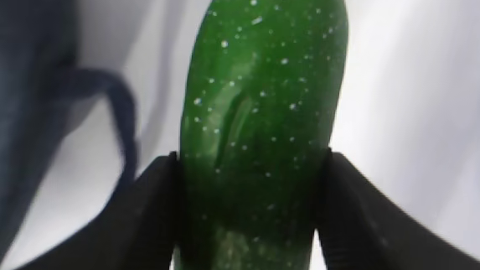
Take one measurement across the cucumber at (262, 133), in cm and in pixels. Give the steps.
Physical span ≈ 4.1 cm
Edge pixels: (181, 120), (327, 145)
Span in the image = √((327 - 181)² + (145 - 120)²) = 148 px
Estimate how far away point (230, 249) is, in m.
0.109
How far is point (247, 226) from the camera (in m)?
0.108
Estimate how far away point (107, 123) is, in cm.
29.9
